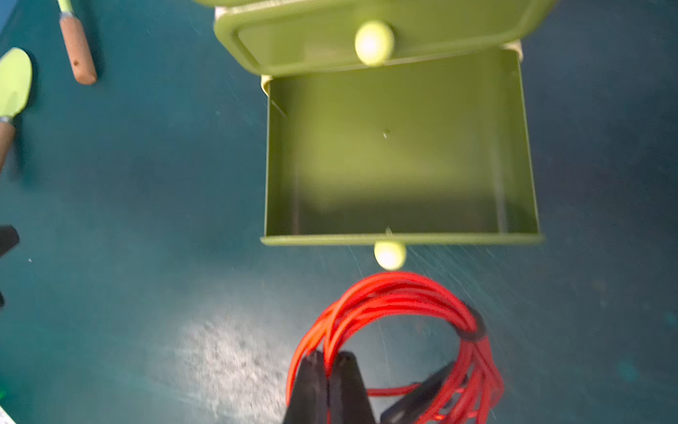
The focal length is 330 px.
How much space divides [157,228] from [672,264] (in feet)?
1.459

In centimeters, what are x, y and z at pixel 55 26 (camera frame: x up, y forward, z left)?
(23.9, 40.5, 39.4)

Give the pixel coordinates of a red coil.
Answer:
(428, 309)

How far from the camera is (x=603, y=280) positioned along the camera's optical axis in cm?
26.7

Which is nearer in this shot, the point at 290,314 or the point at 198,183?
the point at 290,314

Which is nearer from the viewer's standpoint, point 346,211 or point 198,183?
point 346,211

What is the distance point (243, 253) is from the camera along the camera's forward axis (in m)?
0.317

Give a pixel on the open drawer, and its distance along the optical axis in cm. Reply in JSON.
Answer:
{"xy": [396, 153], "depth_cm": 30.1}

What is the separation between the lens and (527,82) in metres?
0.295

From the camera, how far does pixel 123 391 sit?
12.46 inches

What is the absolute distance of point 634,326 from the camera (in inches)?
10.26

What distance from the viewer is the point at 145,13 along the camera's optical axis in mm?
379

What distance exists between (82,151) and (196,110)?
0.521 ft

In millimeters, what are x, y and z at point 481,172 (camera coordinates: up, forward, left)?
(32, 284, -118)

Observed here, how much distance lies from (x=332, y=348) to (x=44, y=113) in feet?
1.663

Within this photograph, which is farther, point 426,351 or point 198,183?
point 198,183

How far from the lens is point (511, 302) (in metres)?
0.275

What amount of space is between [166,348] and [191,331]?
0.031 metres

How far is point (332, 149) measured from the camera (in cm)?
31.0
